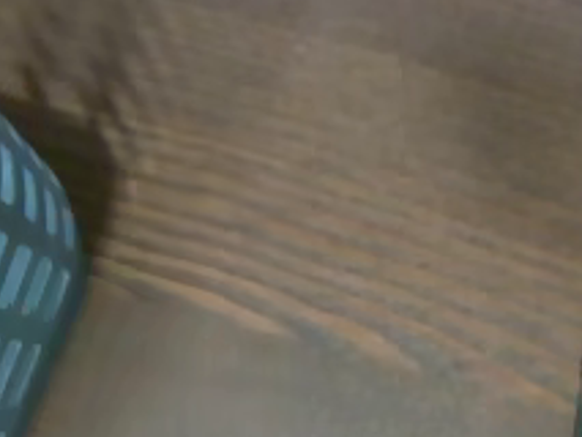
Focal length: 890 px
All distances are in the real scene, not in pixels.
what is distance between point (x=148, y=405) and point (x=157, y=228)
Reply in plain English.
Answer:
The direct distance between point (x=148, y=405) and point (x=157, y=228) works out to 82 millimeters.
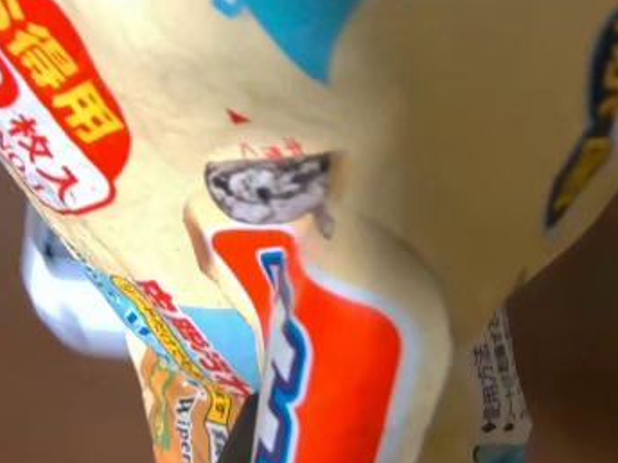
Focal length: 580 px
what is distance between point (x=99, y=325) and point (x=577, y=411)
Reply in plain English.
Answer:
The direct distance between point (x=99, y=325) and point (x=577, y=411) works out to 253 millimeters.
